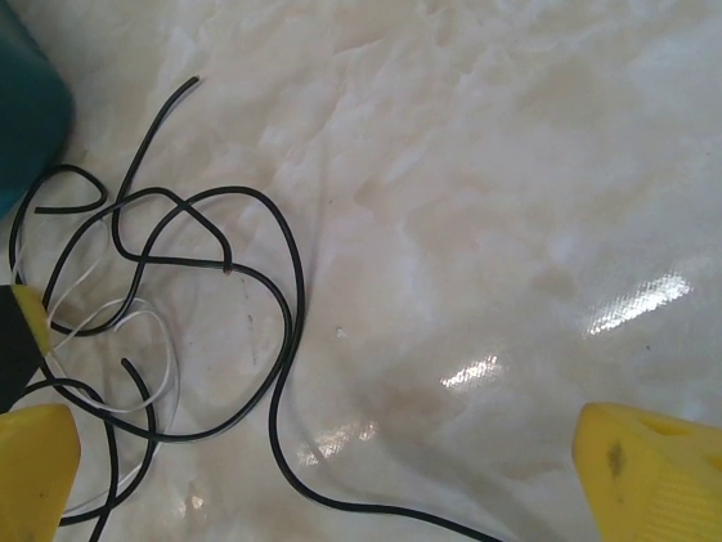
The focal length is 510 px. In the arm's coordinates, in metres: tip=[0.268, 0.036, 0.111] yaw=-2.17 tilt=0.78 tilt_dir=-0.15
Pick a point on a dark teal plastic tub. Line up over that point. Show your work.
Dark teal plastic tub: at (1, 129)
Where the gripper would land: (434, 394)
Error right in the image ≈ -0.190 m
Error up in the image ≈ 0.120 m
Image right, in the arm's axes = (cos(yaw), sin(yaw)) = (cos(-2.17), sin(-2.17)) = (-0.564, -0.826)
Image up, in the arm's axes = (-sin(yaw), cos(yaw)) = (0.826, -0.564)
Move = error right × image right + error up × image up = -0.190 × (-0.564, -0.826) + 0.120 × (0.826, -0.564) = (0.206, 0.089) m
Goal = tip + move = (0.268, 0.036) + (0.206, 0.089) = (0.474, 0.125) m
Distance to move = √(0.206² + 0.089²) = 0.224 m
Lined up to begin with (within 0.02 m)? 0.224 ≥ 0.02, so no
